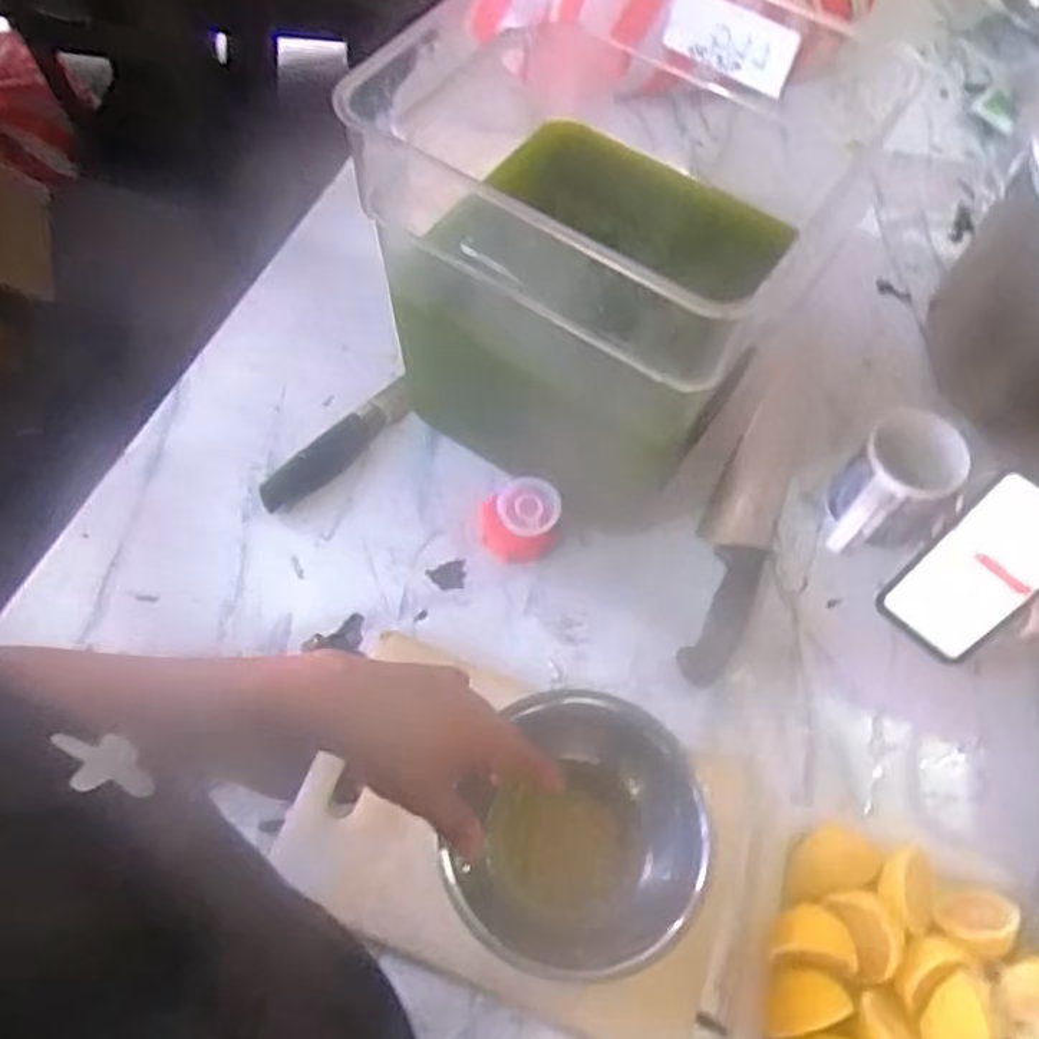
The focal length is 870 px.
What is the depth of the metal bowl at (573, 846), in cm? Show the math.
Opposite edges: (573, 688), (573, 980)
Actual span ≈ 19.4 cm
Apparent span = 980 − 688 = 292 px
Depth = focal length × actual span ÷ apparent span = 870 × 19.4 ÷ 292 = 57.8 cm
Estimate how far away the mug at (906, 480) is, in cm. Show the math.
Opposite edges: (938, 414), (834, 553)
Actual span ≈ 13.8 cm
Apparent span = √((938 − 834)² + (553 − 414)²) = 174 px
Depth = focal length × actual span ÷ apparent span = 870 × 13.8 ÷ 174 = 69.0 cm
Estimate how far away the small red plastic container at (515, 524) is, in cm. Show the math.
Opposite edges: (520, 477), (519, 562)
Actual span ≈ 7.0 cm
Apparent span = √((520 − 519)² + (562 − 477)²) = 85 px
Depth = focal length × actual span ÷ apparent span = 870 × 7.0 ÷ 85 = 71.6 cm
